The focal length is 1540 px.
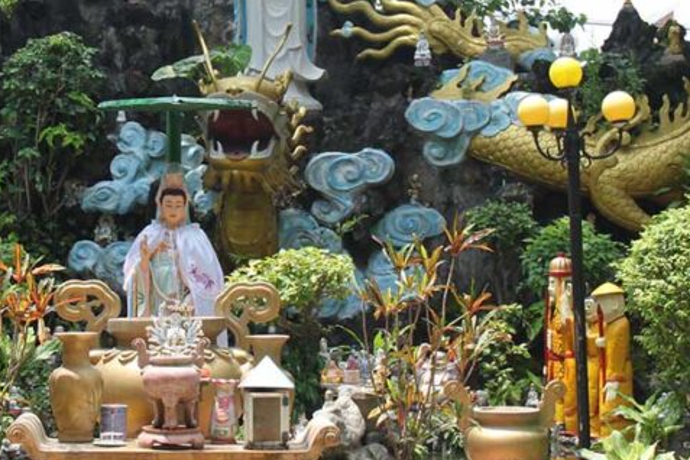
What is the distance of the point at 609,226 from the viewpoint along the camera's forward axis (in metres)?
17.8

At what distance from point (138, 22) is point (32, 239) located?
11.8 ft

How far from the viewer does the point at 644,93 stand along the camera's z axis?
18.3m

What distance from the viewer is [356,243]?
1758 cm

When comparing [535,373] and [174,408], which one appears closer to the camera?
[174,408]

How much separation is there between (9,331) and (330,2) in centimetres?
719

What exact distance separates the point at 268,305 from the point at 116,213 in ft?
29.0

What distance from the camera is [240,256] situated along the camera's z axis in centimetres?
1585

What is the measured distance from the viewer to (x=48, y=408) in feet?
42.7

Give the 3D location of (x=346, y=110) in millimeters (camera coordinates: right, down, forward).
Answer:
(16, -1432, 18543)

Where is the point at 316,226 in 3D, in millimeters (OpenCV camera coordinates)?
(-320, -41, 17036)

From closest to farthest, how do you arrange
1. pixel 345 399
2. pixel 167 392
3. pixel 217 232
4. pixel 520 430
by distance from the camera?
pixel 167 392 < pixel 520 430 < pixel 345 399 < pixel 217 232

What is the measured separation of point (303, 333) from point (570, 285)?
2.77 meters

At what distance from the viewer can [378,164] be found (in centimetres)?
1753

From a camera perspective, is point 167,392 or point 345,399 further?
point 345,399

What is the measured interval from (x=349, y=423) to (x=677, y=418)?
2.60 m

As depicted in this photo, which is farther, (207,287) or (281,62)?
(281,62)

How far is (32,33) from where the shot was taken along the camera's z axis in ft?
62.5

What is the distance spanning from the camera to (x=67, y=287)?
8.39 m

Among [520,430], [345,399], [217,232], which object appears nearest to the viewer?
[520,430]

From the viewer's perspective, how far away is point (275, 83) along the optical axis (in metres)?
16.1

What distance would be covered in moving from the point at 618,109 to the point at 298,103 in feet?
22.7

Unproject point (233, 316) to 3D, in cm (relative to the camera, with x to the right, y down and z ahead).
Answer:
(-64, 49, 889)
